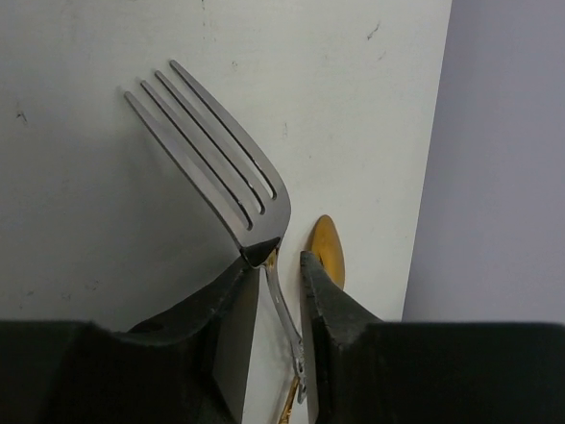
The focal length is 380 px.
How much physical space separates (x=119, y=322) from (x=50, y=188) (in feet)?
0.153

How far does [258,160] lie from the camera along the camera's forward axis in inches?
4.76

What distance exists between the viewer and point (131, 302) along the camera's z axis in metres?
0.117

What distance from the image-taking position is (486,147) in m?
0.325

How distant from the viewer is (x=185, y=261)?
0.428 feet

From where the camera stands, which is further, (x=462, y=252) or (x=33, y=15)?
(x=462, y=252)

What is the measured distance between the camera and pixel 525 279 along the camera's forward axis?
0.346m

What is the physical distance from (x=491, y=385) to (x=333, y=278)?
0.556ft

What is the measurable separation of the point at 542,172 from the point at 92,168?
1.110ft

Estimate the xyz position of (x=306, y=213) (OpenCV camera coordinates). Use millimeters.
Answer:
(12, 1, 185)

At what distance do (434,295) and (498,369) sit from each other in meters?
0.418

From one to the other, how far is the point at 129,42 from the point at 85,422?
0.090 meters

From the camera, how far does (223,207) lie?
0.110 meters

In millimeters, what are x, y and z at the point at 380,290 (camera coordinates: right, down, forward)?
(81, 65, 311)

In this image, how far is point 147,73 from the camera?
0.101 metres

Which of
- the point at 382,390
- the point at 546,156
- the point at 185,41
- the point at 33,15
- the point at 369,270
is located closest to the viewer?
the point at 382,390

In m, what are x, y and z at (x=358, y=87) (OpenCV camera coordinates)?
(0.039, -0.064, 0.193)

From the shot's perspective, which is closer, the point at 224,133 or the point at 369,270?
the point at 224,133

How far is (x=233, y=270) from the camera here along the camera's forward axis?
0.390 ft

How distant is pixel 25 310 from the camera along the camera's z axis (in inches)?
3.64

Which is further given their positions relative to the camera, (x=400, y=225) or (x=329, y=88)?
(x=400, y=225)

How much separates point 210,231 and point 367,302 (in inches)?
7.59

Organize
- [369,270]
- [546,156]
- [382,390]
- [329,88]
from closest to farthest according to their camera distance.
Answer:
1. [382,390]
2. [329,88]
3. [369,270]
4. [546,156]
